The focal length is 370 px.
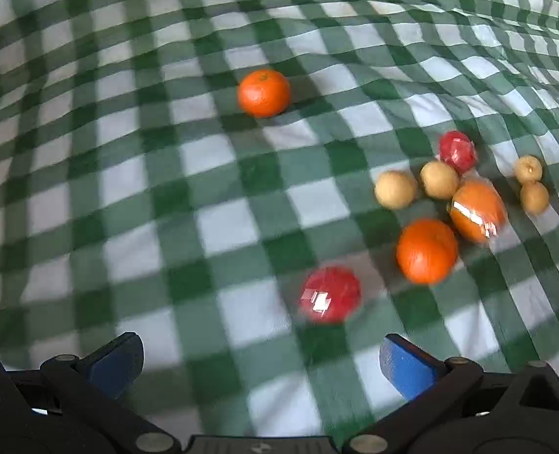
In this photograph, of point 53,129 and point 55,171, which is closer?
point 55,171

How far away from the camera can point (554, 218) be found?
229 mm

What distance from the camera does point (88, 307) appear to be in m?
0.18

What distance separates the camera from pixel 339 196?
227 millimetres

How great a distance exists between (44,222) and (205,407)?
0.16m

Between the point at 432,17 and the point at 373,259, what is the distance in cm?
32.1

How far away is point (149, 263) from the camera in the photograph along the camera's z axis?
7.86 inches

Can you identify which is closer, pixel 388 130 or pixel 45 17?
pixel 388 130

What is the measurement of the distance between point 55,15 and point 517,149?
18.19 inches

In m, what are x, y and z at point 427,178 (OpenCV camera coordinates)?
(0.098, -0.033, 0.227)

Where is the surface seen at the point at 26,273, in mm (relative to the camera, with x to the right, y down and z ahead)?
(-161, 27, 191)

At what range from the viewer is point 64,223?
0.691 ft

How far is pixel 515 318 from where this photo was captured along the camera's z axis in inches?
7.43

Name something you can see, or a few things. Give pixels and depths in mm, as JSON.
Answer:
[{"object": "wrapped red fruit", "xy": [330, 295], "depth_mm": 176}, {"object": "green-and-white checked cloth", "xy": [225, 225], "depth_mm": 213}, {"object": "lone orange", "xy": [264, 92], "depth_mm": 245}]

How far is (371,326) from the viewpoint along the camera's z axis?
0.19 m

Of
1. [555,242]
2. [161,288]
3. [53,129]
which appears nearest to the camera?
[161,288]

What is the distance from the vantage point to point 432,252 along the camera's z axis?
18.5 cm

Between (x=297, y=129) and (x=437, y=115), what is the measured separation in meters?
0.12
